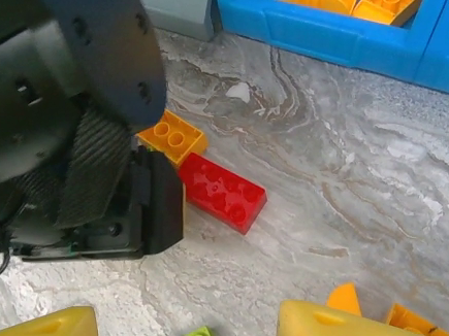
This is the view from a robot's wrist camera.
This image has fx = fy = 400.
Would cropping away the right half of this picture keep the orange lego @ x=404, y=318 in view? no
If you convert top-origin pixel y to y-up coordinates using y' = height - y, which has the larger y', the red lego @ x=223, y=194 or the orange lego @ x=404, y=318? the red lego
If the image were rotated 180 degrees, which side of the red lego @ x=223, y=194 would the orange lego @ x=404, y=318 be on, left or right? left
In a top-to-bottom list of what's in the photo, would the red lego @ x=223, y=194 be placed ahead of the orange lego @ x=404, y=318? yes
